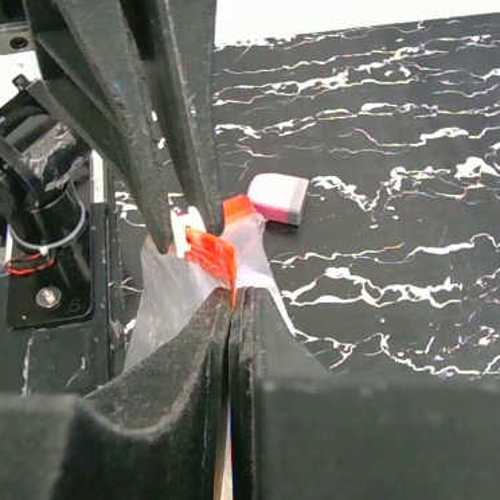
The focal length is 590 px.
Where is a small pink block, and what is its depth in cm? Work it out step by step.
Location: (276, 191)
Endpoints: (247, 192), (304, 202)
Size in pixels = √((304 − 247)² + (202 − 192)²) = 58 px
Actual size ≈ 5.3 cm
Depth = focal length × actual size / size in pixels = 590 × 5.3 / 58 = 53.9 cm
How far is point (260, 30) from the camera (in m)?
0.718
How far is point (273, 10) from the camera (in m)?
0.712
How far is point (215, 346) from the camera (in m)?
0.108
